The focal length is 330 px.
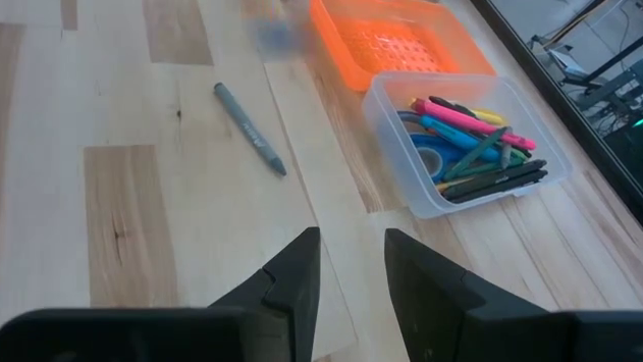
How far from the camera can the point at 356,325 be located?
0.676 ft

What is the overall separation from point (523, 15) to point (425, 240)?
3.78 metres

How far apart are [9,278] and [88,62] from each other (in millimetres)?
146

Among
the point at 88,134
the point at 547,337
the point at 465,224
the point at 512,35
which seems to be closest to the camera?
the point at 547,337

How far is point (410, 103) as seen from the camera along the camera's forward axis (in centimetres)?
32.7

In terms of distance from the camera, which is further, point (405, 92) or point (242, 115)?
point (405, 92)

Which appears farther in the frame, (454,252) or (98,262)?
(454,252)

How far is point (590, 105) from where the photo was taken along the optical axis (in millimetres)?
2658

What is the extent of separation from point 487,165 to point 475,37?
30.9 centimetres

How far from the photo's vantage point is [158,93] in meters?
0.23

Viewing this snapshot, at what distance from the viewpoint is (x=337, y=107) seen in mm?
303

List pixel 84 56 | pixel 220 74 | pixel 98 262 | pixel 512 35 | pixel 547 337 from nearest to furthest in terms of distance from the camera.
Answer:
pixel 547 337 < pixel 98 262 < pixel 84 56 < pixel 220 74 < pixel 512 35

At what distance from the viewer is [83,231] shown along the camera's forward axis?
17.3cm

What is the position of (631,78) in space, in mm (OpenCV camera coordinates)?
(2291, -761, 2428)

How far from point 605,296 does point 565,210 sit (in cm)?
9.3

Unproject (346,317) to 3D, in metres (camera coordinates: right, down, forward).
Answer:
(0.016, 0.085, 0.206)

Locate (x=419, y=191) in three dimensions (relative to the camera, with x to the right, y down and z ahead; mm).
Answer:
(75, 8, 253)

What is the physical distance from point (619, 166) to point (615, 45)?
320.8cm

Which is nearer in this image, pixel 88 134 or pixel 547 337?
pixel 547 337

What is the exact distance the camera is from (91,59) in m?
0.23

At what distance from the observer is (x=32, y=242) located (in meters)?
0.16

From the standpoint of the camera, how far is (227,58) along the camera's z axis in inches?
11.00

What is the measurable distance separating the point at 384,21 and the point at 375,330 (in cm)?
35.8
